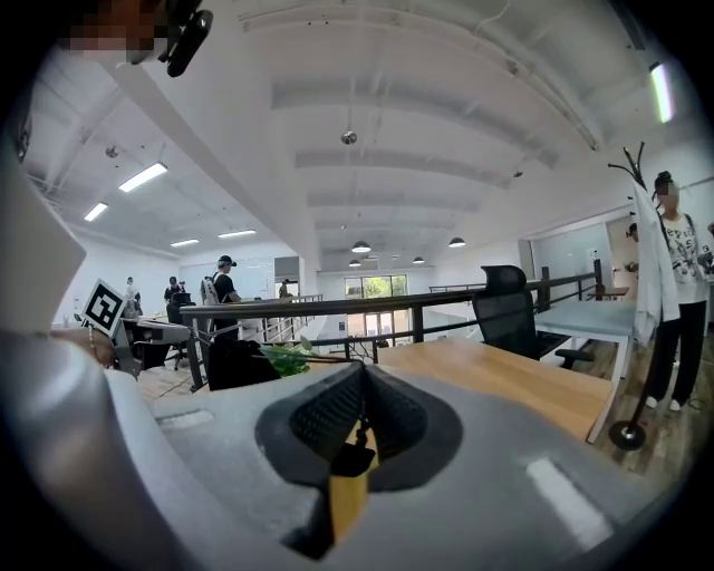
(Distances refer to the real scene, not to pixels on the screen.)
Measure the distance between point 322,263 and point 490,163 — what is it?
595.3cm

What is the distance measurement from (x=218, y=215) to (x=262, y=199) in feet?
9.248

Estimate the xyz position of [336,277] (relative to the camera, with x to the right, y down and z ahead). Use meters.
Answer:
(-0.901, -0.120, 6.266)

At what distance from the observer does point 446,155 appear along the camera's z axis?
284.1 centimetres

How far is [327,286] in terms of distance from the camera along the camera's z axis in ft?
20.243

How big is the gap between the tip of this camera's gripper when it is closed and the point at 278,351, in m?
0.428

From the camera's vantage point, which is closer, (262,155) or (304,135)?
(262,155)

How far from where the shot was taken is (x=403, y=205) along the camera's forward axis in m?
4.496

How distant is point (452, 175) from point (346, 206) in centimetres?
283.3

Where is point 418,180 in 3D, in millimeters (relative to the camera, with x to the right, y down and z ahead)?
(1418, -2431, 3612)

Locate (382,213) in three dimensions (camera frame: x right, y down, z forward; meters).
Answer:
(0.654, -2.012, 4.848)

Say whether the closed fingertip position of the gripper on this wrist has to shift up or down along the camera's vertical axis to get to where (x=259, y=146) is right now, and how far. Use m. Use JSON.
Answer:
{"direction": "up", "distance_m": 1.687}

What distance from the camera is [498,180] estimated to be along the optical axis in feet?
10.747

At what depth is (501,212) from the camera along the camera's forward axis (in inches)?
153.51

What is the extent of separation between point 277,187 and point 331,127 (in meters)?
1.365

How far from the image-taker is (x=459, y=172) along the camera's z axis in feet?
10.728

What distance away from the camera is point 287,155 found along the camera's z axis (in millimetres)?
2430

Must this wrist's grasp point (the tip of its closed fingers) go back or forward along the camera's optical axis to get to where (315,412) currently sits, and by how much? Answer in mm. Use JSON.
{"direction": "back", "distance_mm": 43}

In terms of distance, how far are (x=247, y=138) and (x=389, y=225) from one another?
4.764 meters

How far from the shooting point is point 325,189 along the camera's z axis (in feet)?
12.268

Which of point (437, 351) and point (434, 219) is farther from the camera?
point (434, 219)

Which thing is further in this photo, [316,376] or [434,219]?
[434,219]

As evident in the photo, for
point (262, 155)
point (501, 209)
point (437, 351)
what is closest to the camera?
point (437, 351)

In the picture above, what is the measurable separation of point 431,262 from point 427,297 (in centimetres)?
618.3

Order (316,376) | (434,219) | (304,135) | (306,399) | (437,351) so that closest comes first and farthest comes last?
1. (306,399)
2. (316,376)
3. (437,351)
4. (304,135)
5. (434,219)

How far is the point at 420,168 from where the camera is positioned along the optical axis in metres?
3.209

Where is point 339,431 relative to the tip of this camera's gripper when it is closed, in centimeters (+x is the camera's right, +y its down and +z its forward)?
(-0.5, 3.1, -3.2)
